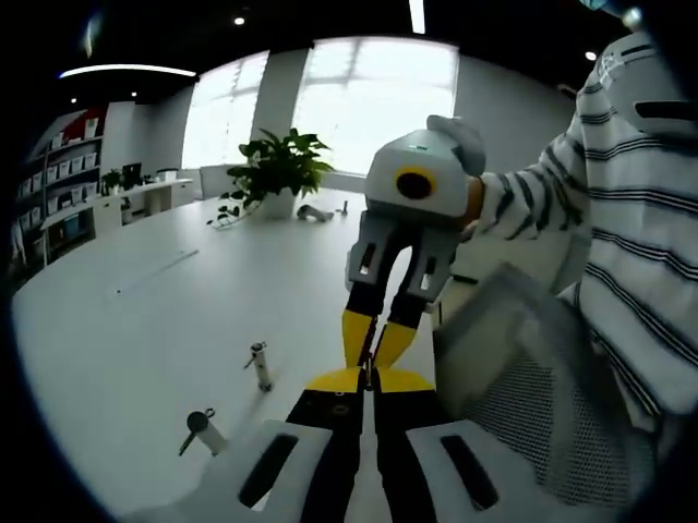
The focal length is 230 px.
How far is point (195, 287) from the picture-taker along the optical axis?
347mm

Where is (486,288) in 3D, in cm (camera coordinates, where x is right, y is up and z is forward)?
(17.6, -3.2, 29.7)

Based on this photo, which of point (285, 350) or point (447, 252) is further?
point (285, 350)

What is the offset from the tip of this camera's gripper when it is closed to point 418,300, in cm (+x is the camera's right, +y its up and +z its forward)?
(3.3, 3.5, 3.7)

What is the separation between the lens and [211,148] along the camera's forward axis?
2.683 meters

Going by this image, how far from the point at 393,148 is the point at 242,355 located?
27.8 centimetres

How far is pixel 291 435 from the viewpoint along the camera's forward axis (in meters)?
0.052

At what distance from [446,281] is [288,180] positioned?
75.1cm

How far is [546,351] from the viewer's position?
171mm

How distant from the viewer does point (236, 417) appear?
0.166 m

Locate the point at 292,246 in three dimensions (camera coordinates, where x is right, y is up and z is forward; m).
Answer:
(-0.191, 0.051, 0.595)

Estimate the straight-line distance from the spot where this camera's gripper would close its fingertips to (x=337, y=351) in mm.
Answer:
185

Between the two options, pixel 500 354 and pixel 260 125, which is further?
pixel 260 125

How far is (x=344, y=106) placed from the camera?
210.8cm

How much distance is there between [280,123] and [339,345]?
9.305 feet

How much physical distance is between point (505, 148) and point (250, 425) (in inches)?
105.61

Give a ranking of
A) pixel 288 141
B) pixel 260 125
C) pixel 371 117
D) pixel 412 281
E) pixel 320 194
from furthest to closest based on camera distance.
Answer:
pixel 260 125, pixel 371 117, pixel 320 194, pixel 288 141, pixel 412 281

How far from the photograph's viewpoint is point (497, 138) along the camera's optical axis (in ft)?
6.013

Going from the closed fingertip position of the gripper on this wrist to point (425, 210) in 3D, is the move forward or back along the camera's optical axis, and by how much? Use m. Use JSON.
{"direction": "forward", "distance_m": 0.037}

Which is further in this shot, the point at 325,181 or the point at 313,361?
the point at 325,181

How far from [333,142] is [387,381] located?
263.5 centimetres

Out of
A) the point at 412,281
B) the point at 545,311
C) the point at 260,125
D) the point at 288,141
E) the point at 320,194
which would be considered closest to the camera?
the point at 412,281

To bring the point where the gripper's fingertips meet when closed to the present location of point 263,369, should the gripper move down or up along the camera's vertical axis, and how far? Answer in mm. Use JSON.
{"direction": "down", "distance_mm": 45}

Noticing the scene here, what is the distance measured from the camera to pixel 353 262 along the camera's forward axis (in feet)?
0.558

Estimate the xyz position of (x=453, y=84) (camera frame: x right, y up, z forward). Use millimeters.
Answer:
(960, 1962, 1780)

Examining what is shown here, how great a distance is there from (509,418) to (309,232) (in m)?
0.707

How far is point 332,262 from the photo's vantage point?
54.4 cm
